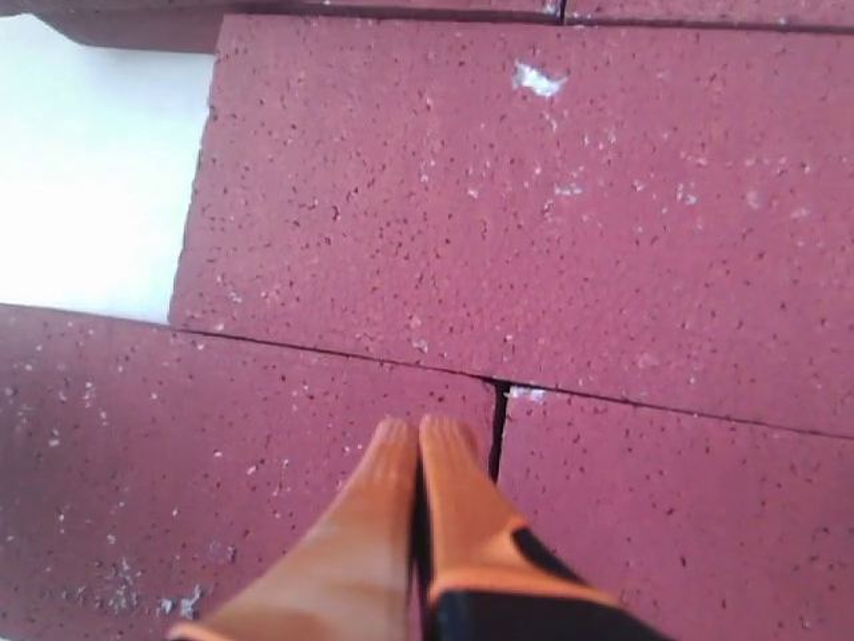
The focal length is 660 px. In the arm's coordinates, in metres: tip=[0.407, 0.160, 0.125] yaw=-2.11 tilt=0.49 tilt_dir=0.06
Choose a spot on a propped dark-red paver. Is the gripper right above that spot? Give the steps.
Propped dark-red paver: at (606, 212)
Where the gripper would land: (503, 403)
Offset right in the image ≈ 0.032 m
Offset up in the image ≈ 0.062 m
Image right, in the arm's axes = (cos(yaw), sin(yaw)) = (cos(-2.11), sin(-2.11)) = (-0.513, -0.858)
Image up, in the arm's axes = (-sin(yaw), cos(yaw)) = (0.858, -0.513)
Move = offset right * image right + offset up * image up = 0.032 * (-0.513, -0.858) + 0.062 * (0.858, -0.513) = (0.037, -0.059) m
Goal = tip + move = (0.407, 0.160) + (0.037, -0.059) = (0.444, 0.101) m
Distance to move = sqrt(0.037^2 + (-0.059)^2) = 0.070 m
Lined up (within 0.02 m)? 0.070 >= 0.02, so no
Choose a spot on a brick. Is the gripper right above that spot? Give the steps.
Brick: at (170, 460)
Where the gripper would land: (503, 403)
Offset right in the image ≈ -0.120 m
Offset up in the image ≈ -0.025 m
Image right, in the arm's axes = (cos(yaw), sin(yaw)) = (cos(-2.11), sin(-2.11)) = (-0.513, -0.858)
Image up, in the arm's axes = (-sin(yaw), cos(yaw)) = (0.858, -0.513)
Move = offset right * image right + offset up * image up = -0.120 * (-0.513, -0.858) + (-0.025) * (0.858, -0.513) = (0.040, 0.116) m
Goal = tip + move = (0.407, 0.160) + (0.040, 0.116) = (0.447, 0.276) m
Distance to move = sqrt(0.040^2 + 0.116^2) = 0.123 m
Lined up (within 0.02 m)? 0.123 >= 0.02, so no
